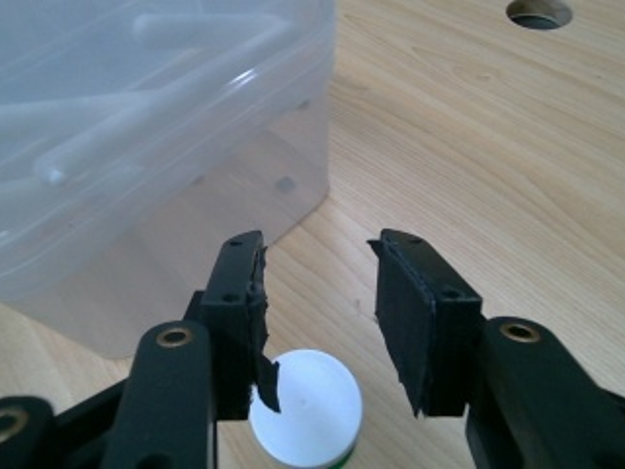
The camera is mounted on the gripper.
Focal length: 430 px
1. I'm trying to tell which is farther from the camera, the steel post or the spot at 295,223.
I can't find the steel post in this picture.
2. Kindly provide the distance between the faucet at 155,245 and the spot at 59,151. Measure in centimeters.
I don't see a faucet.
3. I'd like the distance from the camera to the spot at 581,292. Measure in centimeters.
22.3 centimeters
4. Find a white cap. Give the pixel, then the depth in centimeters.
309,405, 14.8 centimeters
